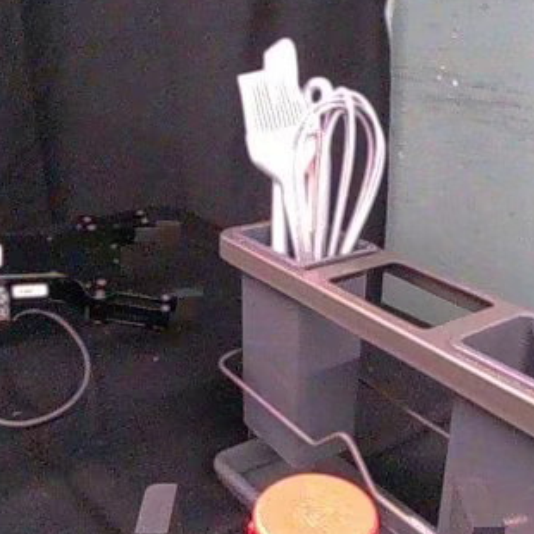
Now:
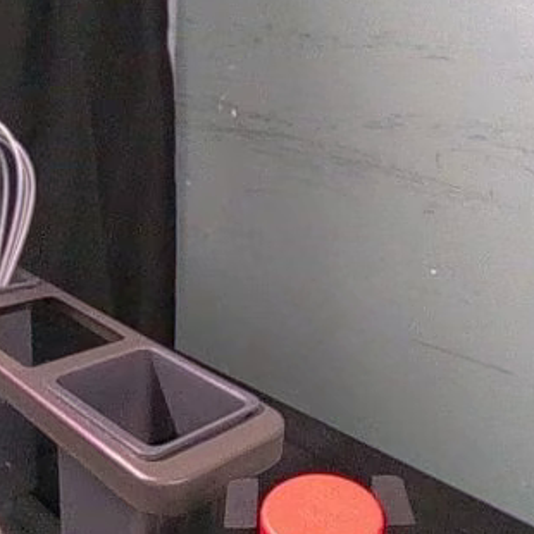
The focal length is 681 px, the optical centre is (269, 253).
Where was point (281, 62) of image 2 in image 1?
[512, 28]
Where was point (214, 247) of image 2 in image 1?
[426, 219]
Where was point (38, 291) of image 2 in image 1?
[381, 257]
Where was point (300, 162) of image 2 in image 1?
[529, 132]
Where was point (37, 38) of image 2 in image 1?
[261, 16]
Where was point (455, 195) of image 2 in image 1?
out of view
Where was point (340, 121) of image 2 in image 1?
out of view
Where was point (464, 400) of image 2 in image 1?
out of view
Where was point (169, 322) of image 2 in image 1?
hidden
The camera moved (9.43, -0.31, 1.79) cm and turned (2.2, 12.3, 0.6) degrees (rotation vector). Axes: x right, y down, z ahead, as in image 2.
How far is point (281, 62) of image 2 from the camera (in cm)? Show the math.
Match in image 1: (512, 28)
Lens distortion: small
Corrected for the turn = (512, 28) rotated by (-2.2, -12.3, -0.6) degrees = (353, 65)
Parallax in x = 353 − 281 = 72 px
Pixels from centre = 353 − 269 = 84 px
Depth = (focal length × move right − pixels from centre × move ahead) / parallax = (681 × 9.43 − 84 × 1.79) / 72 = (6421.83 − 150.36) / 72 = 6271.47 / 72 = 87.1 cm
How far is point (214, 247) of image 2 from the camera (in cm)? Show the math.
Match in image 1: (426, 219)
Lens distortion: small
Corrected for the turn = (426, 219) rotated by (-2.2, -12.3, -0.6) degrees = (277, 245)
Parallax in x = 277 − 214 = 63 px
Pixels from centre = 277 − 269 = 8 px
Depth = (focal length × move right − pixels from centre × move ahead) / parallax = (681 × 9.43 − 8 × 1.79) / 63 = (6421.83 − 14.32) / 63 = 6407.51 / 63 = 101.7 cm
